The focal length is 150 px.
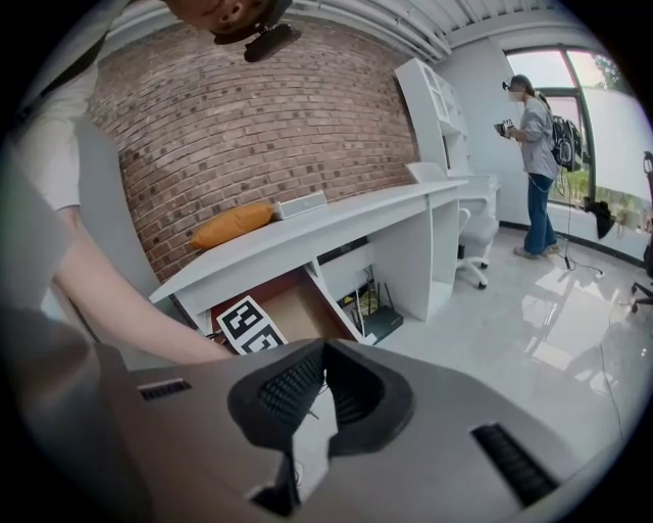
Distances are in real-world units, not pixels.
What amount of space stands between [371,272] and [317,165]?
2.615ft

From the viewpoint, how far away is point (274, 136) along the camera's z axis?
672 mm

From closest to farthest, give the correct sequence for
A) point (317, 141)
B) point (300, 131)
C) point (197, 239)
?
point (197, 239), point (300, 131), point (317, 141)

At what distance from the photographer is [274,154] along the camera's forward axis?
70.4 cm

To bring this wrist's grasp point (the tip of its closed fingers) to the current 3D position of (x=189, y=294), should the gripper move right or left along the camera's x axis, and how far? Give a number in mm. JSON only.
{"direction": "left", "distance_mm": 281}

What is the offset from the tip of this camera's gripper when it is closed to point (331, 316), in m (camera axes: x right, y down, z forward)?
(0.013, 0.095, 0.301)

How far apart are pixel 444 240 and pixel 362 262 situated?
21.06 inches

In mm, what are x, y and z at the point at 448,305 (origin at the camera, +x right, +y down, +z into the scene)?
(803, 293, 856)

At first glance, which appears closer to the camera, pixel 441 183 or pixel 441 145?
pixel 441 183

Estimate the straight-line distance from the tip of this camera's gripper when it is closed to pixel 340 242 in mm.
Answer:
321

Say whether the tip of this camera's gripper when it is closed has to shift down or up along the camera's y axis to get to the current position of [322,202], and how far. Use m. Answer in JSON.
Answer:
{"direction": "up", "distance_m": 0.357}

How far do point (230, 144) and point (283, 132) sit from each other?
11.60 inches

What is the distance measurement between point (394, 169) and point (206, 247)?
1418 mm

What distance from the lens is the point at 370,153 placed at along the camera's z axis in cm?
97.8

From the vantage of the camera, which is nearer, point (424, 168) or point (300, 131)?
point (300, 131)

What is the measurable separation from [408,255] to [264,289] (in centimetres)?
67.9

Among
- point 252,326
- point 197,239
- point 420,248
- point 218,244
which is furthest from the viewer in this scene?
point 420,248

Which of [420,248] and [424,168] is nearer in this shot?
[420,248]

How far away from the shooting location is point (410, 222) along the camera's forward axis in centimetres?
63.8

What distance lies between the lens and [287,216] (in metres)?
0.662

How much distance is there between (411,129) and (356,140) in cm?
79.7

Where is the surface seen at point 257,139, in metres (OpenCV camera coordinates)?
(-0.376, -0.649, 0.637)

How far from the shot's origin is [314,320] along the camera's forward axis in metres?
0.417

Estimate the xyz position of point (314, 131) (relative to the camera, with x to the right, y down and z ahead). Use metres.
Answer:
(-0.085, -0.793, 0.758)

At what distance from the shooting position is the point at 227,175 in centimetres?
62.4

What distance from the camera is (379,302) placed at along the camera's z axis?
102.1cm

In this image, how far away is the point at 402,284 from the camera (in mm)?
857
